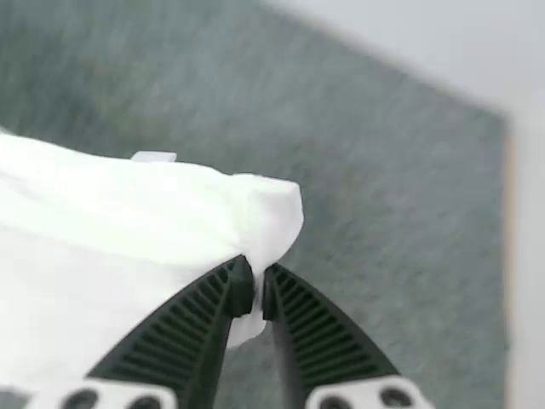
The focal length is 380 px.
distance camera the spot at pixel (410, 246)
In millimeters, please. 427 millimeters
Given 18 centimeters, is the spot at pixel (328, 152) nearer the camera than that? no
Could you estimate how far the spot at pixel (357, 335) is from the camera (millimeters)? 94 millimeters
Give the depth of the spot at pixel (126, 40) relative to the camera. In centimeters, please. 34.9 centimeters
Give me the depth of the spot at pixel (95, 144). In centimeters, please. 32.2 centimeters
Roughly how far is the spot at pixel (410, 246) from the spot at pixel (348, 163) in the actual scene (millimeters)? 116 millimeters
